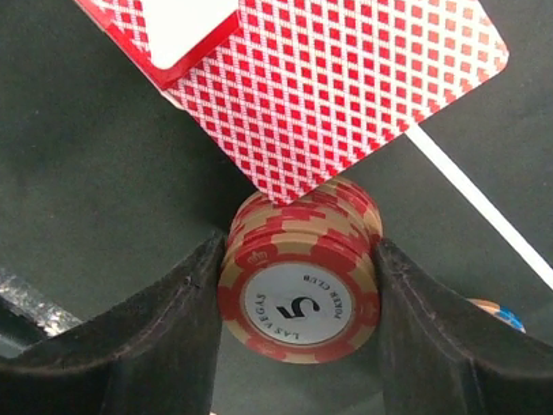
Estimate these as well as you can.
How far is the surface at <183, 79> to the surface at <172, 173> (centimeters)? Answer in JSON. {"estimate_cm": 4.3}
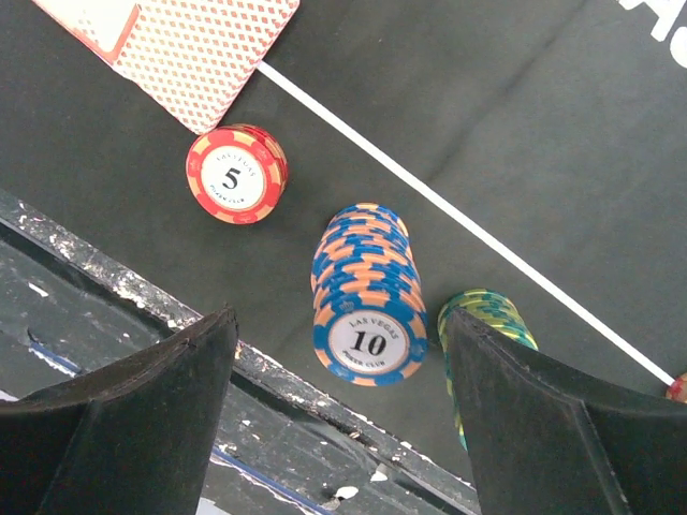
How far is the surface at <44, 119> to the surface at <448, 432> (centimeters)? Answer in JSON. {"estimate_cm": 27.1}
